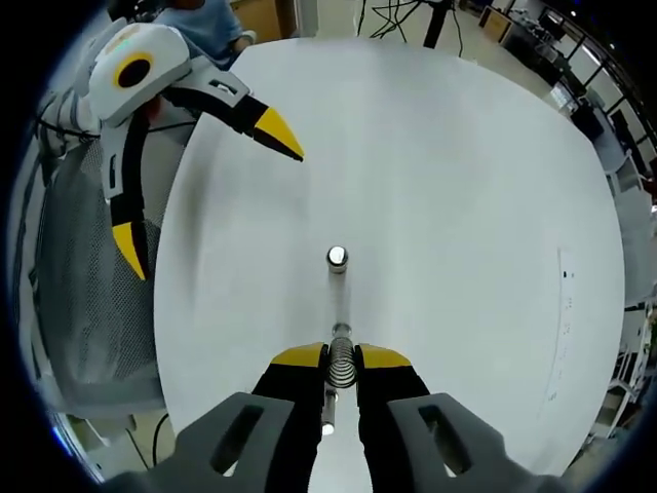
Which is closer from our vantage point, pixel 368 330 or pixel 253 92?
pixel 368 330

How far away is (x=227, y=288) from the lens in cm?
19.7

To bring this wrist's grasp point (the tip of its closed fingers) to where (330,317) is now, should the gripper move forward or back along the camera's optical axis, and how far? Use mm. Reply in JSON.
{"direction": "forward", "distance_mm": 67}

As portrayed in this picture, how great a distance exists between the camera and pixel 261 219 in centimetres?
21.0

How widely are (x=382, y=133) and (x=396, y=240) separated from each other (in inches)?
5.31

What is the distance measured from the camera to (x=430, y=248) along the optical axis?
20.5 centimetres

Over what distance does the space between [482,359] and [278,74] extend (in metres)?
0.49

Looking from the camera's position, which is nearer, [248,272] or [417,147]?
[248,272]

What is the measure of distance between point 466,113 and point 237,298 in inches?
15.82

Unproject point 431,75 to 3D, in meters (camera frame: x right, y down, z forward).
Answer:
(0.167, -0.310, 0.263)

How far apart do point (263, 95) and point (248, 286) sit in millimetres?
271

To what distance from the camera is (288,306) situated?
0.19 metres

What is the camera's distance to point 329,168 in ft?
0.72

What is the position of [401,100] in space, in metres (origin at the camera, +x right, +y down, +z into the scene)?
(0.092, -0.213, 0.245)

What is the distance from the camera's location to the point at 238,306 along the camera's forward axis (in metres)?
0.19

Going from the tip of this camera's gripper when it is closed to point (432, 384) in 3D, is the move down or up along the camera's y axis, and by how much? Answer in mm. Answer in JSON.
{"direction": "down", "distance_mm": 77}

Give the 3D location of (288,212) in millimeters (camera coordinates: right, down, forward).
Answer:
(-48, -38, 211)

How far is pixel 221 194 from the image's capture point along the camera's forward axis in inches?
8.49

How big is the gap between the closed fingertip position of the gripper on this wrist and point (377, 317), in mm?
74

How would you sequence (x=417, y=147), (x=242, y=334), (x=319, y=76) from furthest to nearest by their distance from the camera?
1. (x=319, y=76)
2. (x=417, y=147)
3. (x=242, y=334)

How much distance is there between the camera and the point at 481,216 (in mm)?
212

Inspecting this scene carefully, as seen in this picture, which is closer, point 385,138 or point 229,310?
point 229,310

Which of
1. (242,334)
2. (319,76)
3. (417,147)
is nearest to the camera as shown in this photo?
(242,334)

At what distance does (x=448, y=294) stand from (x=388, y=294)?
0.209ft

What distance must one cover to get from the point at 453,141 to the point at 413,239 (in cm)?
15.7

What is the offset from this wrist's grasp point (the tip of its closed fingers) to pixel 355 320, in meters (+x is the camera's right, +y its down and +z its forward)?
(0.013, 0.003, 0.066)

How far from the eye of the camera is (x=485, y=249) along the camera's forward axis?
0.671ft
